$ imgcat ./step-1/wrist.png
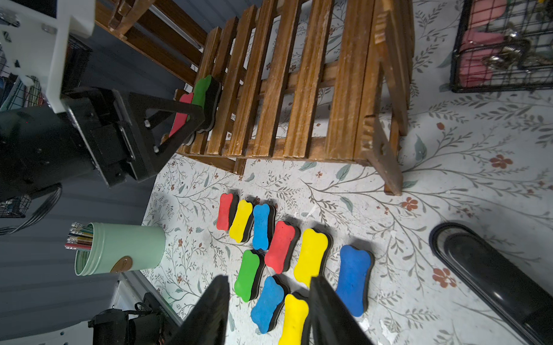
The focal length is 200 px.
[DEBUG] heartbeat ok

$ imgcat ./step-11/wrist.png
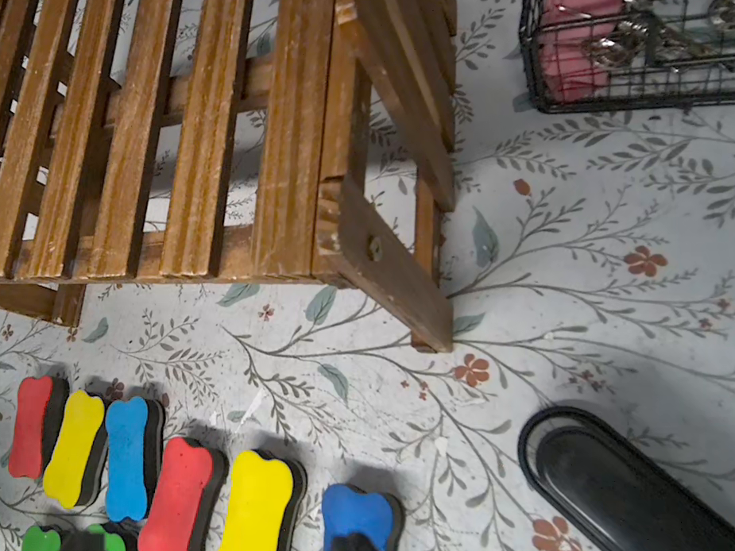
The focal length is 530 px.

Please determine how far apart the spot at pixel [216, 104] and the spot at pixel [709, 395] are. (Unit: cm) 23.9
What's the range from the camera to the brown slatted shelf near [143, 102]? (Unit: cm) 22.3
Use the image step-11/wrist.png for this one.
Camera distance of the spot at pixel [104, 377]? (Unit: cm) 37.0
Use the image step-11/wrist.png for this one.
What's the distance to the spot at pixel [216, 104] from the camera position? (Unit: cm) 20.8
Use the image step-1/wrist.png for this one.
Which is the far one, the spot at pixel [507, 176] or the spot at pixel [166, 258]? spot at pixel [166, 258]
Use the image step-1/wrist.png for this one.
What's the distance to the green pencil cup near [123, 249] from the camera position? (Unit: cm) 45.7
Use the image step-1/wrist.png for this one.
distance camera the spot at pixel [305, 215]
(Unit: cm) 32.6
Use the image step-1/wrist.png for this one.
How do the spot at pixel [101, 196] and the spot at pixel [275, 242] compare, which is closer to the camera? spot at pixel [275, 242]
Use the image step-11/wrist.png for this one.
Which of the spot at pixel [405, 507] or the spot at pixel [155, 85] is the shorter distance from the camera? spot at pixel [155, 85]
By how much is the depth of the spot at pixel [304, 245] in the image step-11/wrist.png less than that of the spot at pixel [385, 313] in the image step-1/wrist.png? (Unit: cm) 5.9
